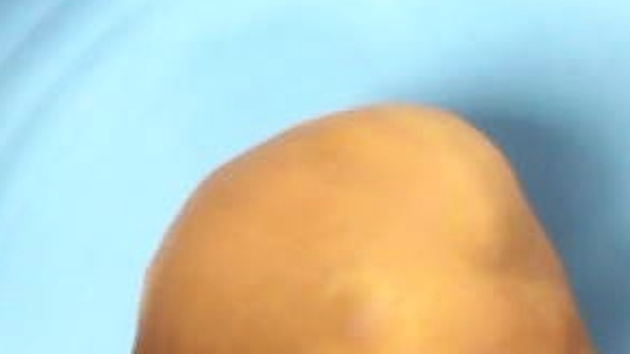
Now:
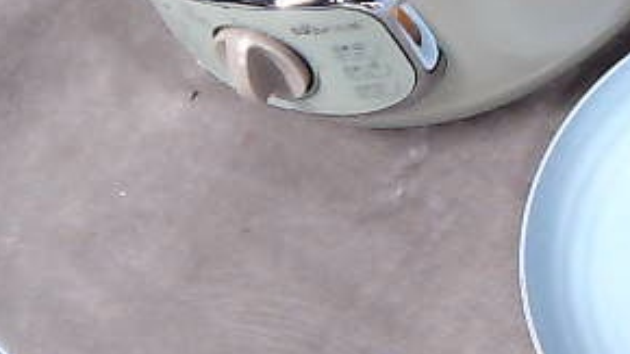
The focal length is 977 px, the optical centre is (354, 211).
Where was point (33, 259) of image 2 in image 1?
out of view
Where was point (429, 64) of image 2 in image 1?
out of view
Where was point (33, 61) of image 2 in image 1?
out of view
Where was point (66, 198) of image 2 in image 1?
out of view
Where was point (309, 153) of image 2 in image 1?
out of view
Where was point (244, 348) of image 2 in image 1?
out of view
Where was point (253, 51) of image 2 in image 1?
out of view
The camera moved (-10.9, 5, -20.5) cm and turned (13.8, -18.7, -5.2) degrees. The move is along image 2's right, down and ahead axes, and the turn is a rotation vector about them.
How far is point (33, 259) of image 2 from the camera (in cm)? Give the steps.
Same point in image 1: out of view, so can't triangulate
Depth ≈ 48.4 cm
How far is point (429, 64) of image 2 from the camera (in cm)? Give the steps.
Same point in image 1: out of view, so can't triangulate
Depth ≈ 34.8 cm
